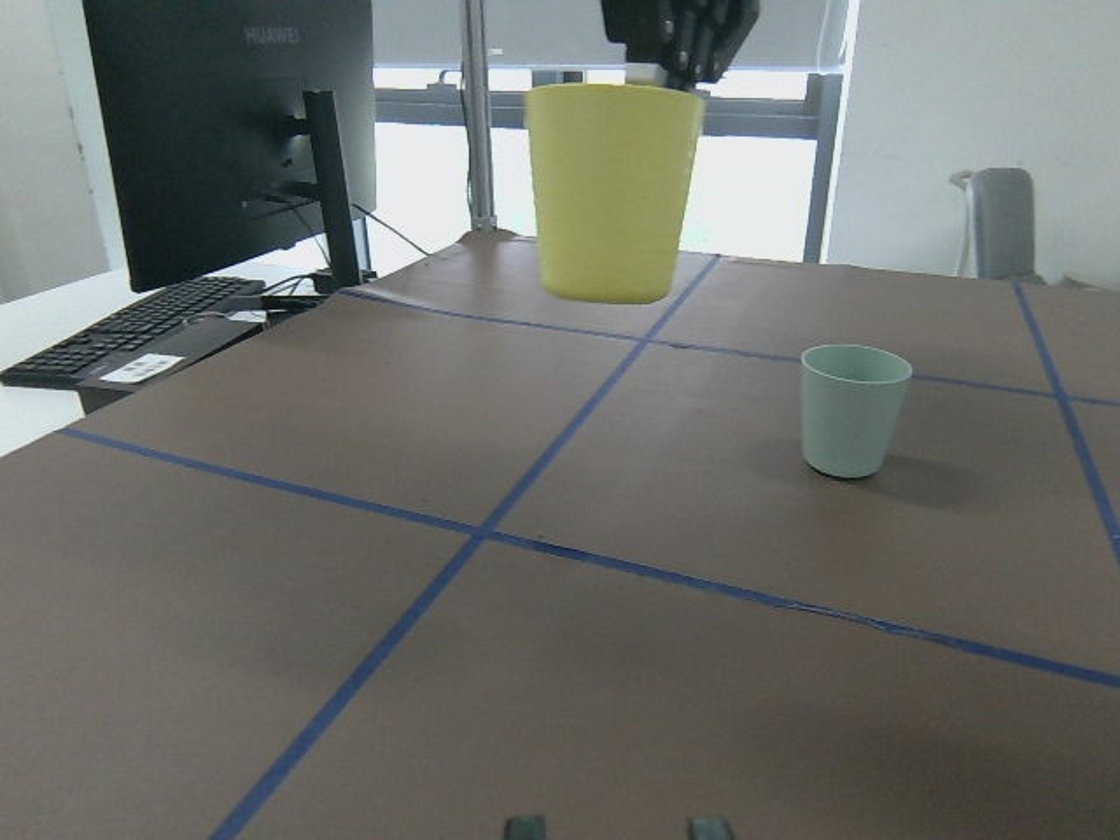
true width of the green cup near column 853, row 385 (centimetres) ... 6.9
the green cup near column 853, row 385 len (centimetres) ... 10.2
